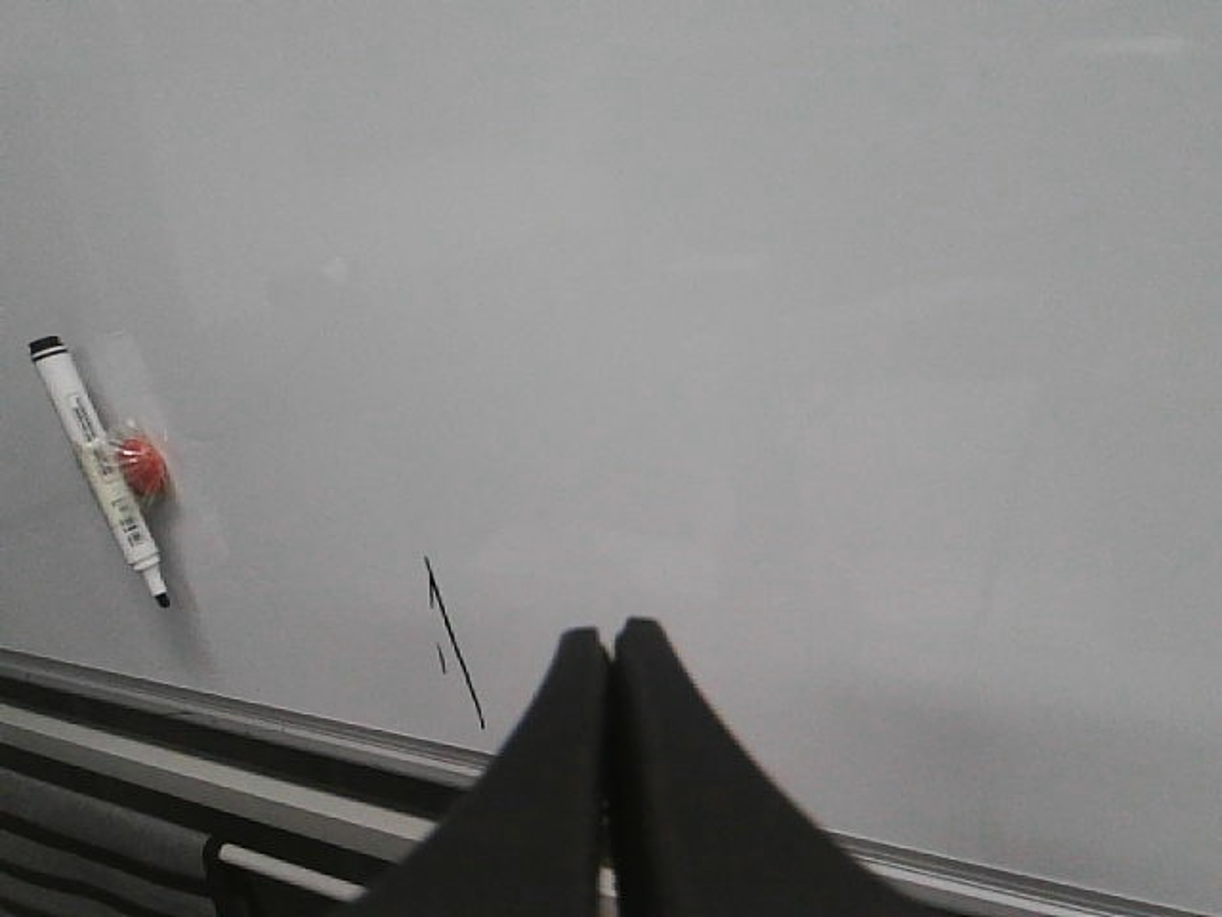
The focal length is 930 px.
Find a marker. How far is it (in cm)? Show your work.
Location: (48, 352)
Edge pixels: (43, 339), (164, 607)
Apparent size = sqrt((164 - 43)^2 + (607 - 339)^2) = 294 px
Real size: about 13.5 cm
Depth = focal length * real size / apparent size = 930 * 13.5 / 294 = 42.7 cm
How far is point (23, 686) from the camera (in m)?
0.60
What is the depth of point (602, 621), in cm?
36.5
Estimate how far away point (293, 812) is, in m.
0.49
